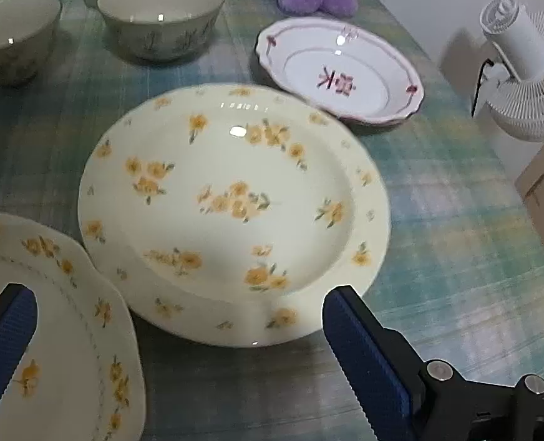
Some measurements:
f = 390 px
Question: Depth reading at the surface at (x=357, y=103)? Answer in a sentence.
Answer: The z-distance from the camera to the surface at (x=357, y=103) is 36.2 centimetres.

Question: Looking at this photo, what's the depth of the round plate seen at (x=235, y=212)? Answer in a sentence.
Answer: Judging by eye, the round plate seen at (x=235, y=212) is 26.7 centimetres from the camera.

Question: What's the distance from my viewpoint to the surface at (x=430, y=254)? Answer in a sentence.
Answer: In camera coordinates, the surface at (x=430, y=254) has a depth of 28.6 centimetres.

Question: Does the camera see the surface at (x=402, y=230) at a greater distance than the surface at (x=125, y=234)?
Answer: yes

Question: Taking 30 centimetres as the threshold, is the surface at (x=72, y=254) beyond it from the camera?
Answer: no

